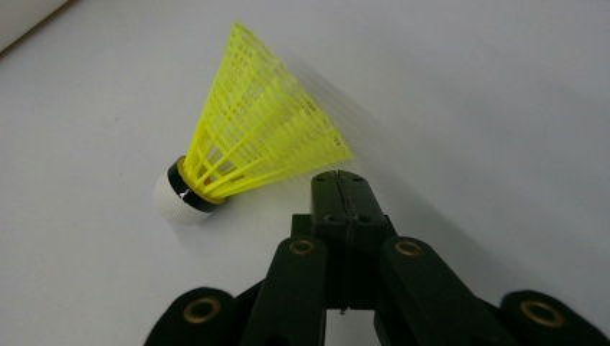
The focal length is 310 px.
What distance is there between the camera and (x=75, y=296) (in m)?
0.141

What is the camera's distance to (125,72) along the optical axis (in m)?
0.191

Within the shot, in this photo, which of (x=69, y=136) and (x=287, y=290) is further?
(x=69, y=136)

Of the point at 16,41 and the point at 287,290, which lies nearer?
the point at 287,290

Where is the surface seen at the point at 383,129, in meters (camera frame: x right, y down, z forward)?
(0.035, -0.020, 0.139)

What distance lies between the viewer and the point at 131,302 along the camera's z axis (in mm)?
133

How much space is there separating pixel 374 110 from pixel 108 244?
140 millimetres

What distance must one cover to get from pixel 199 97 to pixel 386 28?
10.5 centimetres

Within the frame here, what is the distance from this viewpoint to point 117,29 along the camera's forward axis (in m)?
0.210

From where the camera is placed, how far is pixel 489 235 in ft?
0.368

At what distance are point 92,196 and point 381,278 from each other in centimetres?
15.5

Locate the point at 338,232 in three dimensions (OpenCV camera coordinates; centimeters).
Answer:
(0.9, 1.4, 7.6)

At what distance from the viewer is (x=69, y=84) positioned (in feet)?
0.655

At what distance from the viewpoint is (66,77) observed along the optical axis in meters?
0.203

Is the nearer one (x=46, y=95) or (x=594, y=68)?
(x=594, y=68)

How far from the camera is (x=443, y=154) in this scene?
128mm

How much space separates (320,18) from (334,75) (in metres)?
0.041
